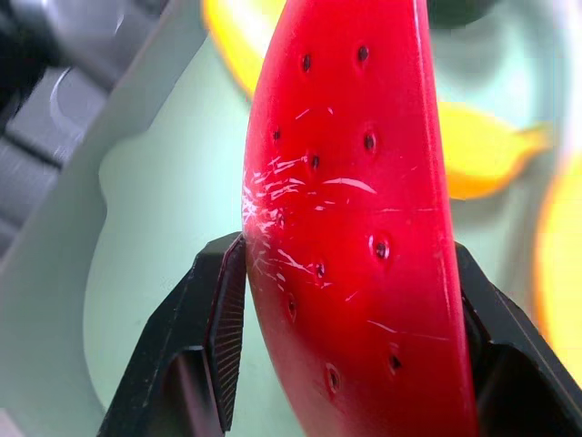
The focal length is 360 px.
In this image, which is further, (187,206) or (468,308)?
(187,206)

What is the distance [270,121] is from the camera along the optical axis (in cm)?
8.0

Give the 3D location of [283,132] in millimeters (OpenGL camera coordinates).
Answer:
(-1, 18, -76)

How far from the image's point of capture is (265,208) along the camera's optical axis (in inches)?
3.28

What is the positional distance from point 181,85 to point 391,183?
118 millimetres

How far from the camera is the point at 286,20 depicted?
0.248 feet

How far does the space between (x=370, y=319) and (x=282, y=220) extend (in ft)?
0.09

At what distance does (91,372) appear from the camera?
11.8 cm

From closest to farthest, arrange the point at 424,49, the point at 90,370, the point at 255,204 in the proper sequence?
the point at 424,49 → the point at 255,204 → the point at 90,370

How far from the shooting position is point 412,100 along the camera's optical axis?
5.4cm

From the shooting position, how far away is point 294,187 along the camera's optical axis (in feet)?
0.24

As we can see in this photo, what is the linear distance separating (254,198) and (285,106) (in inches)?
0.93

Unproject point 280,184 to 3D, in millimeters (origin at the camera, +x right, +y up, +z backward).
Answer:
(-1, 7, -78)

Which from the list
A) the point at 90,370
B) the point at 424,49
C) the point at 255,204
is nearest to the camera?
the point at 424,49

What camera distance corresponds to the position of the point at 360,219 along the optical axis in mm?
61

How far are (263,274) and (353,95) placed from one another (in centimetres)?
4.6

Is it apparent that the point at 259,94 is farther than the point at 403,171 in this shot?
Yes

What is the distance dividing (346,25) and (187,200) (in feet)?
0.30

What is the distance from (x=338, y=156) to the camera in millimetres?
64

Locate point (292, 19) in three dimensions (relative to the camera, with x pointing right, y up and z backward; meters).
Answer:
(0.001, 0.041, -0.073)

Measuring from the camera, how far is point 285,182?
7.6cm

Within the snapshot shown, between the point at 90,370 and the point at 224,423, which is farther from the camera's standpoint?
the point at 90,370

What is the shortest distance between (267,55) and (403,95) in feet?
0.14
